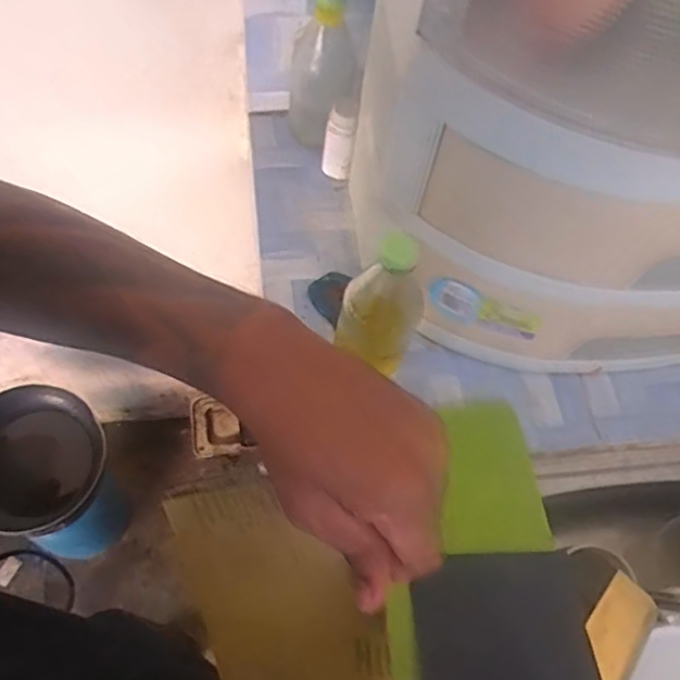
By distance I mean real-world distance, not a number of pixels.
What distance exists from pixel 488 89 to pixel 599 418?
344 mm

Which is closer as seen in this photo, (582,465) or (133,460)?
(582,465)

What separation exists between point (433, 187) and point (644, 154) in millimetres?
144

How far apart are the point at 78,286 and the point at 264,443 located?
113 mm

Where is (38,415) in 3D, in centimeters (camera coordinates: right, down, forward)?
(-54.5, 13.7, 112.5)

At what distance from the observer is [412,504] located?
26.7cm

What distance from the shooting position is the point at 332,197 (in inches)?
27.75

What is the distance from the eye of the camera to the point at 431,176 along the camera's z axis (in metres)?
0.487

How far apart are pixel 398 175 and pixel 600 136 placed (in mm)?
155

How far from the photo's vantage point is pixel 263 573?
0.331 meters

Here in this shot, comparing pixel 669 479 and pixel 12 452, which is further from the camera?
pixel 12 452

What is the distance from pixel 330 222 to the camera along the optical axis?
69.1cm

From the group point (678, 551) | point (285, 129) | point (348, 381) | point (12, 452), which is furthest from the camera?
point (12, 452)

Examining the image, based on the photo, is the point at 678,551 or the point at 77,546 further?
the point at 77,546

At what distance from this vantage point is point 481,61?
1.337 ft

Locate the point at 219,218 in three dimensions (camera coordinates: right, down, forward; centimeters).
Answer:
(-17.3, -17.2, 91.0)

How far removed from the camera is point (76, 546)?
3.994 feet

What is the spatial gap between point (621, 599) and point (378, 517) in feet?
1.215

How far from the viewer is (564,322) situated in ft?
1.816

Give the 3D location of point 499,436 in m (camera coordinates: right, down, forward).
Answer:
(0.142, 0.087, 0.577)

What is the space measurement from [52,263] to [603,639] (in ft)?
1.619

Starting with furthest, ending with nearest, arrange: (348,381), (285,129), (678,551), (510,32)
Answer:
1. (285,129)
2. (678,551)
3. (510,32)
4. (348,381)

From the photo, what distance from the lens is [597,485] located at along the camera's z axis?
595 mm
